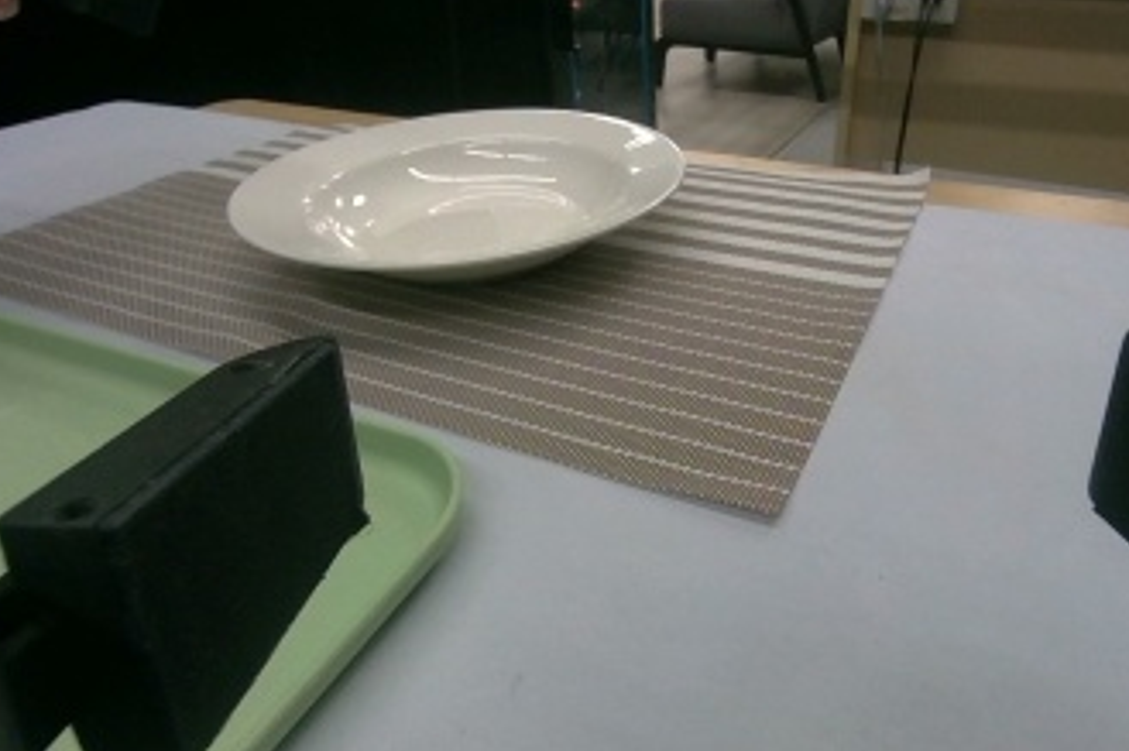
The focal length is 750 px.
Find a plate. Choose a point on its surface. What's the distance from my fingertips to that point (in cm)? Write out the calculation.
Where the fingertips would meet: pixel (730, 417), depth ≈ 11.2 cm
Plate: pixel (461, 183), depth ≈ 41.6 cm
Ahead = object depth - fingertip depth = 41.6 - 11.2 = 30.4 cm
Right of the fingertips ≈ -12.6 cm
Down from the fingertips ≈ -11.3 cm
Total distance = √(ahead² + right² + down²) = √(30.4² + (-12.6)² + (-11.3)²) = 34.8 cm
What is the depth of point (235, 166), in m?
0.482
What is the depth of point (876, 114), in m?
1.483
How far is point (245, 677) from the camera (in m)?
0.071
